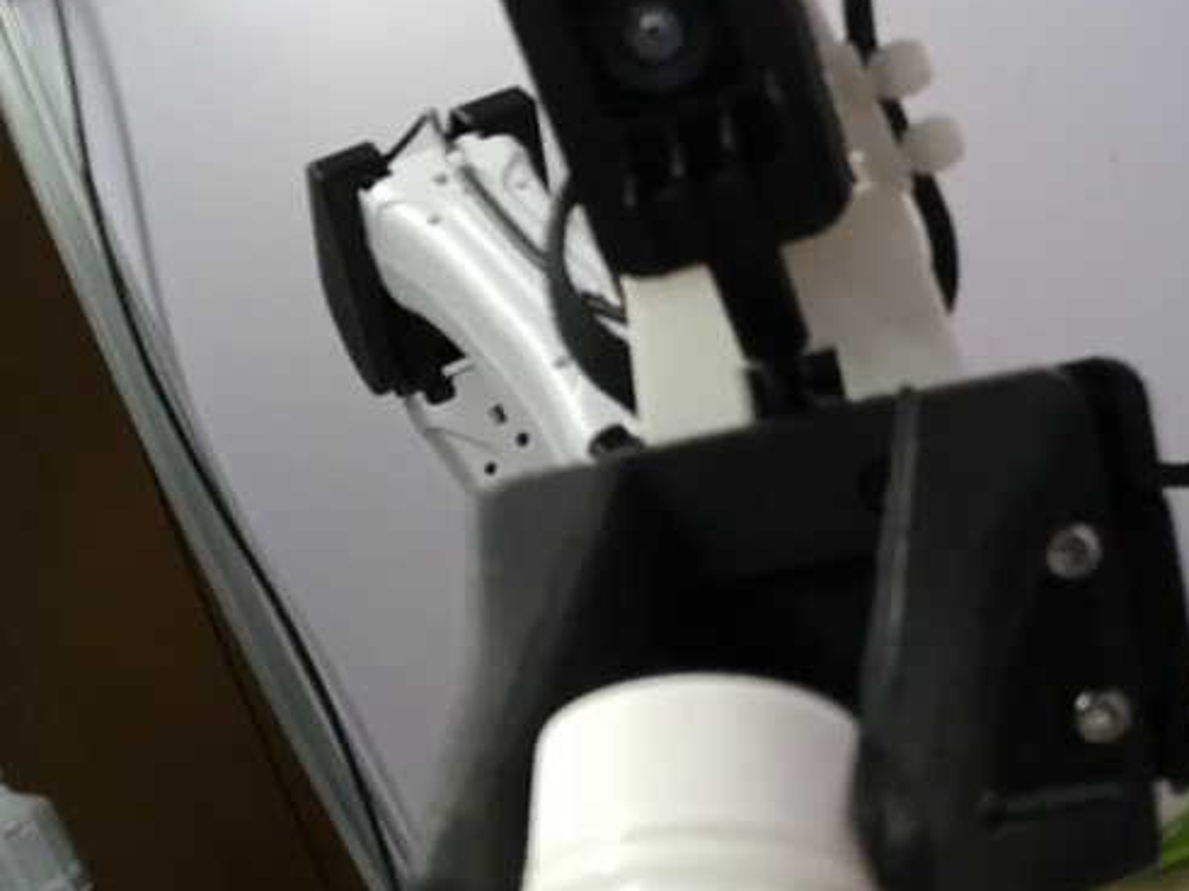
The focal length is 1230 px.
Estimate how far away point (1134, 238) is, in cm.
74.3
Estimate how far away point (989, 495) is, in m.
0.129
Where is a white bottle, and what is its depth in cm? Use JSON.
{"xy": [15, 843], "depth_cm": 78.9}
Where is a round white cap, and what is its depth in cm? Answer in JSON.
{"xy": [667, 754], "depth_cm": 8.8}
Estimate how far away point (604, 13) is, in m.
0.156
